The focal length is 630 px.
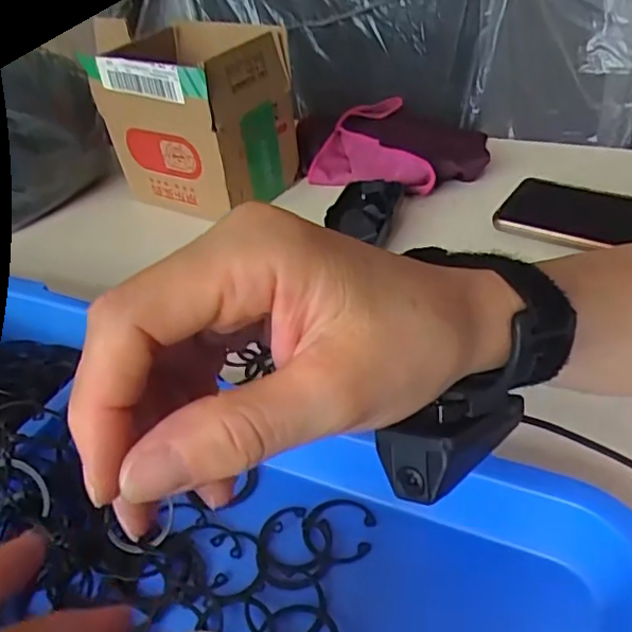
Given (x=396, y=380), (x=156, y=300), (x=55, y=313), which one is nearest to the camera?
(x=156, y=300)

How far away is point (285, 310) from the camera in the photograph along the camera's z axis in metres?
0.162

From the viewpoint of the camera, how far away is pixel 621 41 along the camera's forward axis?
69.0 cm

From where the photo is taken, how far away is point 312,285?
0.530 feet

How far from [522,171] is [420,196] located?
0.326ft

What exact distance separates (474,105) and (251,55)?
0.322 m

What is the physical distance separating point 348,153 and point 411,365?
0.494 m

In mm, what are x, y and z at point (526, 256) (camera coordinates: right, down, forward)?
(168, -48, 503)

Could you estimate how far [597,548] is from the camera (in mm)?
269

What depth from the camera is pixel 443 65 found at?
0.785m

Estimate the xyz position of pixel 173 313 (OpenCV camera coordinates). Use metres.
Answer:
(-0.034, -0.001, 0.151)

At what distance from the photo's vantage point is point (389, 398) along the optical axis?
169mm

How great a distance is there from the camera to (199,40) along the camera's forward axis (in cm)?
63.8

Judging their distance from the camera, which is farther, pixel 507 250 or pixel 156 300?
pixel 507 250

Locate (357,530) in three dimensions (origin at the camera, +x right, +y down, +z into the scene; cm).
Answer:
(2.1, 10.6, 31.1)

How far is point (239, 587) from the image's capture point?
0.294m

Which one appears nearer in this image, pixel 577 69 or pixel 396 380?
pixel 396 380

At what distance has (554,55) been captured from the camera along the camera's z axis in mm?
766

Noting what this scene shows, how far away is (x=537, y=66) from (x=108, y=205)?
0.544 metres

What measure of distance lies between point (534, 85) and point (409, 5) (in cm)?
19.1

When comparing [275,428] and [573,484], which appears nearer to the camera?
[275,428]

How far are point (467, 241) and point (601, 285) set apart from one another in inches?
10.71

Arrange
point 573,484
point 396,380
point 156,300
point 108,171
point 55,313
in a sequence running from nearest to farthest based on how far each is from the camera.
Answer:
point 156,300, point 396,380, point 573,484, point 55,313, point 108,171
